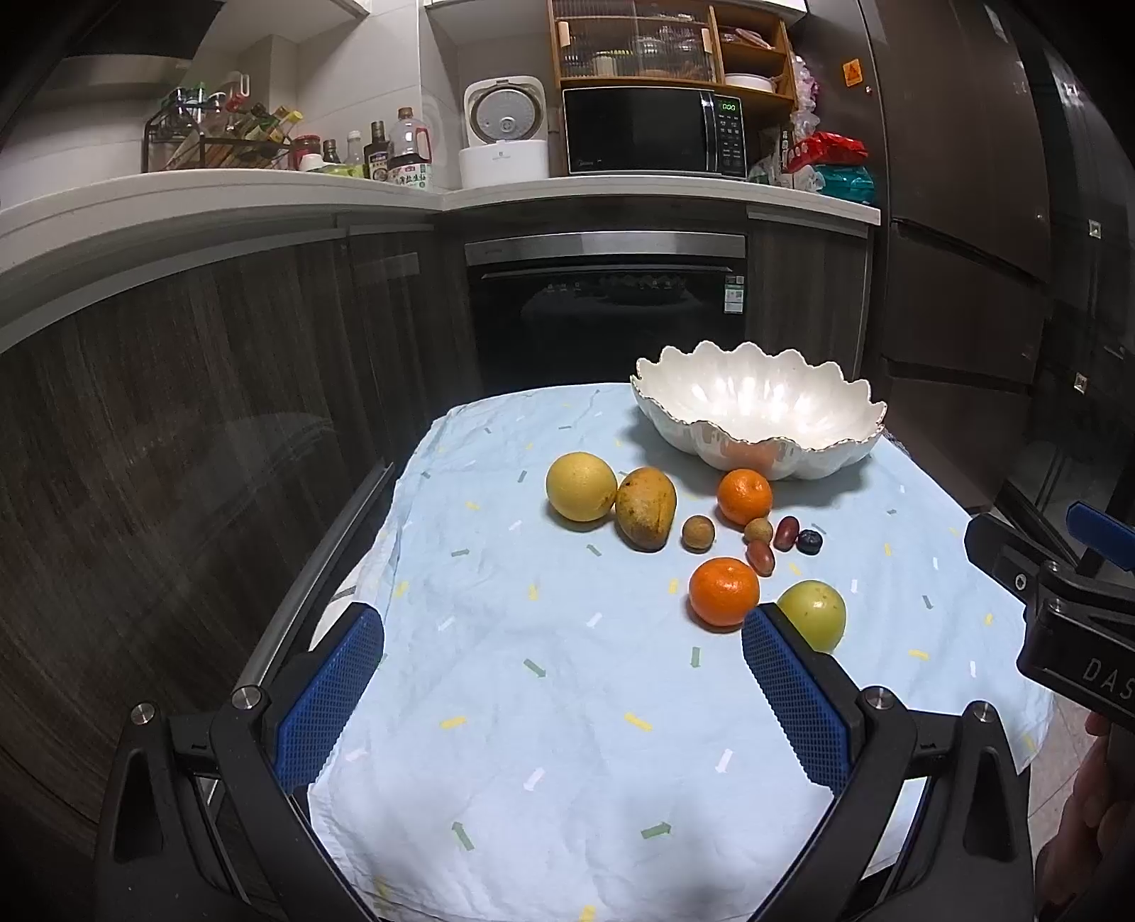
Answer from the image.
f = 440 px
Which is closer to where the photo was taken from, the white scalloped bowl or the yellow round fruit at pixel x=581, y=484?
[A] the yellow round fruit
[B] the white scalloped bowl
A
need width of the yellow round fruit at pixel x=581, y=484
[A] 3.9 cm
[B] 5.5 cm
B
